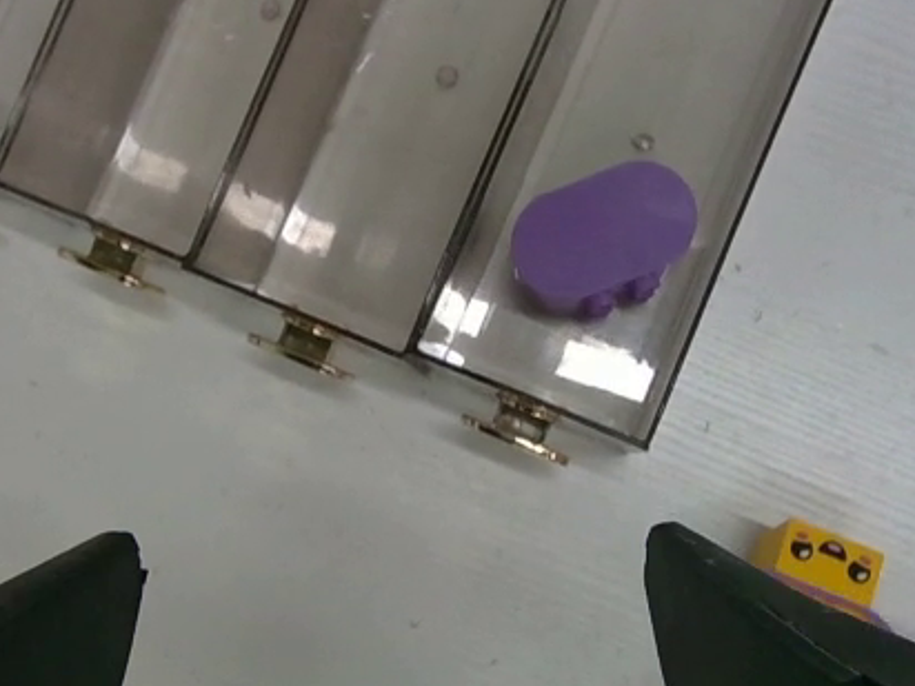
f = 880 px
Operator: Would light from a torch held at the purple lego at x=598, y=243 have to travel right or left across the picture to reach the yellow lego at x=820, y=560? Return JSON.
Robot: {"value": "right"}
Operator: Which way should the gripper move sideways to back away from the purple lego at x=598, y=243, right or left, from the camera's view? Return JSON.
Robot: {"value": "left"}
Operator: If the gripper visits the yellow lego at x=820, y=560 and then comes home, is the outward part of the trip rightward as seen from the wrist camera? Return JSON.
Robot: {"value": "yes"}
